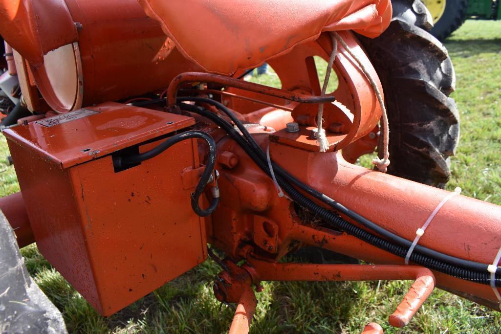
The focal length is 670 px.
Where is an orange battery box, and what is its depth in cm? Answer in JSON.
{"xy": [109, 200], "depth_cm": 115.4}
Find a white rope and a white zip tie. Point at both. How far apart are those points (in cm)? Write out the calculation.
White rope: pixel (383, 109), depth: about 124.3 cm
White zip tie: pixel (428, 221), depth: about 113.4 cm
Difference in the image plane: about 20.9 cm
Depth difference = 124.3 - 113.4 = 10.9 cm
Straight-line distance = sqrt(difference in the image plane^2 + depth difference^2) = sqrt(20.9^2 + 10.9^2) = 23.6 cm
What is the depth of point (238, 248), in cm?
140.4
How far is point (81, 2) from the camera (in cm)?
139.6
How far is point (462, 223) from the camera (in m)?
1.111
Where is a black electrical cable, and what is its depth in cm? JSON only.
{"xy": [204, 174], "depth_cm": 120.3}
